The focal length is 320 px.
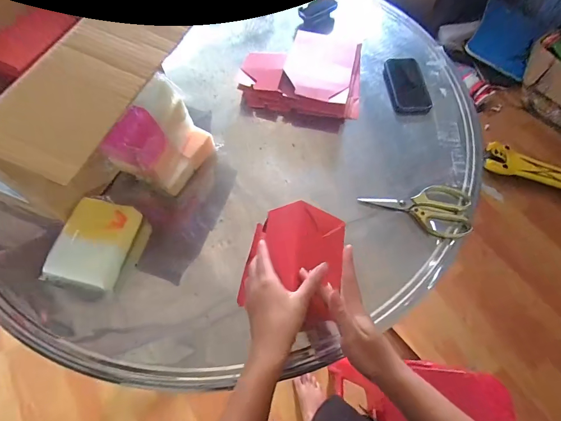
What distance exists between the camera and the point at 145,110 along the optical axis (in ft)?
1.67

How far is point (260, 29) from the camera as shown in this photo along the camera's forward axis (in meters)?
0.86

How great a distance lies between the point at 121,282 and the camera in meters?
0.53

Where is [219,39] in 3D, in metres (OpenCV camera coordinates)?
(-0.157, -0.440, 0.827)

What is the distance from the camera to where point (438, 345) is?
1.20m

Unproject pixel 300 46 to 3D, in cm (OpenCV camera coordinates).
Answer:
(4.9, -39.6, 77.5)

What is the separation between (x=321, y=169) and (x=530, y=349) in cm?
144.6

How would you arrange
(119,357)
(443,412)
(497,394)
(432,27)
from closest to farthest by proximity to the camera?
1. (443,412)
2. (119,357)
3. (497,394)
4. (432,27)

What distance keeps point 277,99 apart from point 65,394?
1296 mm

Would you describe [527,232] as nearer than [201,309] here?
No

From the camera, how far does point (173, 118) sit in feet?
1.84

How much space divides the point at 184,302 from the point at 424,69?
28.99 inches

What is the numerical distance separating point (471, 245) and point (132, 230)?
4.191 feet

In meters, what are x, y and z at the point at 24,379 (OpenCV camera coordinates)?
(-0.939, 0.620, 1.176)

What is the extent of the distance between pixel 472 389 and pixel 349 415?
251mm

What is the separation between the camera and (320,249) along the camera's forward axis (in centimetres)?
46.6

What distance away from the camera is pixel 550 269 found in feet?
4.79

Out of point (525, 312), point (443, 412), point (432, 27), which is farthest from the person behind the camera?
point (432, 27)

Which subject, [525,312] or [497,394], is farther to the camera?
[525,312]

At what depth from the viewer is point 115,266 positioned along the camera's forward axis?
53.0 centimetres

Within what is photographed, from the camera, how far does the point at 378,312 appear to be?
1.683ft

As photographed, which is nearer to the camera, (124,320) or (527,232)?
(124,320)

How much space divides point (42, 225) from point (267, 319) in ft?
1.61
